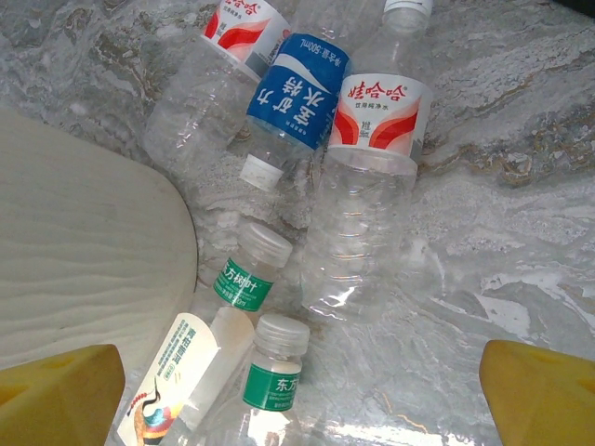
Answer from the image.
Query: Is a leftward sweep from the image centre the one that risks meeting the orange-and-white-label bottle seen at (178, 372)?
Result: Yes
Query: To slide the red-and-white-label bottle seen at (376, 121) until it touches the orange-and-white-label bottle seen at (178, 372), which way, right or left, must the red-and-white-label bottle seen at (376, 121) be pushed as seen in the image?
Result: Left
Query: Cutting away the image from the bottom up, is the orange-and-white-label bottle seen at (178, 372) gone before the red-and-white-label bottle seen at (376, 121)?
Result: Yes
